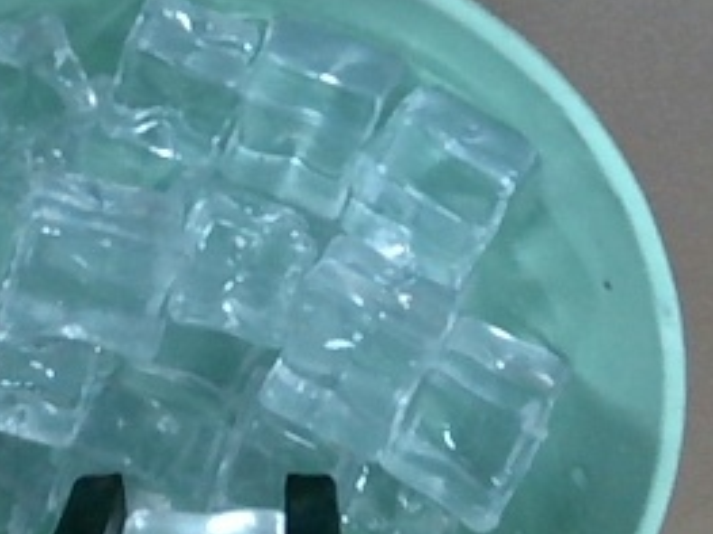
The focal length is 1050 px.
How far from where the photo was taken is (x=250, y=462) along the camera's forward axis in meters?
0.169

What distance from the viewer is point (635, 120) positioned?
0.638 feet

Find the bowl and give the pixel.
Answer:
[592,310]

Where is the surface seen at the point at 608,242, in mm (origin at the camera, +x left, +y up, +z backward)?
(-35, 4, -151)

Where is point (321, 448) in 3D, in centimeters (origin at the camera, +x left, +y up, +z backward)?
(0.6, -2.8, -16.9)

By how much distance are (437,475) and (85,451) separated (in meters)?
0.055

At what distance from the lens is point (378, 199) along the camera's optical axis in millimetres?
163

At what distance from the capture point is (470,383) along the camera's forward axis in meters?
0.168

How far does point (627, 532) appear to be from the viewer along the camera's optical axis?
0.153 metres

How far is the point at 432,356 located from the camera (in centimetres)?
16.7

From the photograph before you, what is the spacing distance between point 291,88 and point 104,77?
2.9 cm

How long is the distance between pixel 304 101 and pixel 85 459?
6.6 centimetres

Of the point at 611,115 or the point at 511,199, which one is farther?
the point at 611,115

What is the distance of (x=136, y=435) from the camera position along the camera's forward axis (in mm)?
167

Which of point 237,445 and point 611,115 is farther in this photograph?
point 611,115

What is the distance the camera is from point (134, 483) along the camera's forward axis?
0.551ft

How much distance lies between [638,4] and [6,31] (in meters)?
0.110
